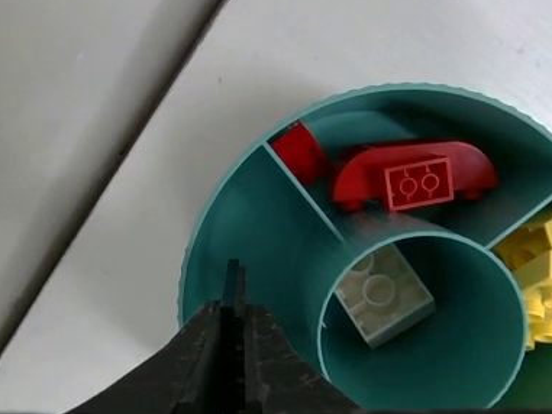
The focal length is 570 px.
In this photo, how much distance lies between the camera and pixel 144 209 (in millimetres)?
276

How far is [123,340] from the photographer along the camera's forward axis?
28.3cm

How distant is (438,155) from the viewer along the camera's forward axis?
212 millimetres

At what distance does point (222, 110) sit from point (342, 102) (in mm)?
95

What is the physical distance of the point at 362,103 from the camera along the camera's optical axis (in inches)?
8.45

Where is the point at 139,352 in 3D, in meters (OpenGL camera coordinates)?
(-0.070, -0.075, -0.283)

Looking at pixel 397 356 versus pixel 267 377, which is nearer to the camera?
pixel 267 377

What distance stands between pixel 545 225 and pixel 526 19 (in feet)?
0.41

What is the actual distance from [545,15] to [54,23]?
0.23 metres

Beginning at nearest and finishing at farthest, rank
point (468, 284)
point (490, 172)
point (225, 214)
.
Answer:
point (468, 284), point (490, 172), point (225, 214)

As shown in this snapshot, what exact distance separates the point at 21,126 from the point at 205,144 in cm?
8.9

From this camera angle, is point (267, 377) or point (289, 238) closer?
point (267, 377)

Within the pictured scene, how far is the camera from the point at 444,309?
221mm

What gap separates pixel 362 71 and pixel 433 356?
0.449ft

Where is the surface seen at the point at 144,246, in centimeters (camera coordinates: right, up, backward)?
(-6.5, -2.0, -27.8)

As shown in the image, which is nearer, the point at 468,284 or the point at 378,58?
the point at 468,284

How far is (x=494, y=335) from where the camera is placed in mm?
179

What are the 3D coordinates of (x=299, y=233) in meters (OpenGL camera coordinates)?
(0.010, -0.012, -0.256)

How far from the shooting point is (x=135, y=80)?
0.896 ft

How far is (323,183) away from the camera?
238 mm

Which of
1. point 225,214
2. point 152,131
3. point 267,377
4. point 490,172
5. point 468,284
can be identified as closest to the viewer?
point 267,377

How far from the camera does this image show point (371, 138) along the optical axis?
24.9cm

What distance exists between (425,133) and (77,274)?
0.585ft
